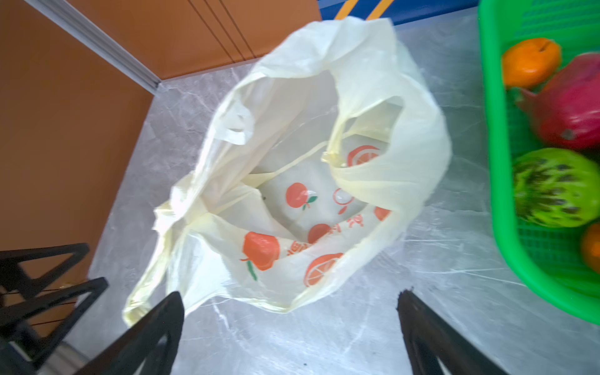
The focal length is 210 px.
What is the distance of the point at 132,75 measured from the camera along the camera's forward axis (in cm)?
67.7

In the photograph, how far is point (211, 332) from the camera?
370 millimetres

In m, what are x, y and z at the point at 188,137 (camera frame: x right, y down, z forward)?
(-0.277, -0.110, 0.556)

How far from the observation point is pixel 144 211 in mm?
536

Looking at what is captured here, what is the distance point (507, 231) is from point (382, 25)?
0.651 feet

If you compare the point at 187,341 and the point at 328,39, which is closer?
the point at 328,39

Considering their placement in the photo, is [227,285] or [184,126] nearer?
[227,285]

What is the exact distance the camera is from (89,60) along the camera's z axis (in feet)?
1.922

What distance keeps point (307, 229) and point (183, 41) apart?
58.2 cm

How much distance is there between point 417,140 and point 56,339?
35.8 cm

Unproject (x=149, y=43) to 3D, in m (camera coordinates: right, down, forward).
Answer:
(-0.411, -0.370, 0.599)

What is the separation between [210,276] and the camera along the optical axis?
236 mm

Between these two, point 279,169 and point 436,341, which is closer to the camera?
point 436,341

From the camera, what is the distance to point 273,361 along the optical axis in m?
0.318

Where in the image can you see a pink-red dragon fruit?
[571, 107]

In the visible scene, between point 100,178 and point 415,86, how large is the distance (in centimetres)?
78.1

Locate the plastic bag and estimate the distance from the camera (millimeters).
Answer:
[308, 155], 402 millimeters

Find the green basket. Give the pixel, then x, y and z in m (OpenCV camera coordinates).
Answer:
[497, 155], at (0.201, -0.024, 0.207)

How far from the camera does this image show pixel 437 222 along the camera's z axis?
293 mm

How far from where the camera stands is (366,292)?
299 mm
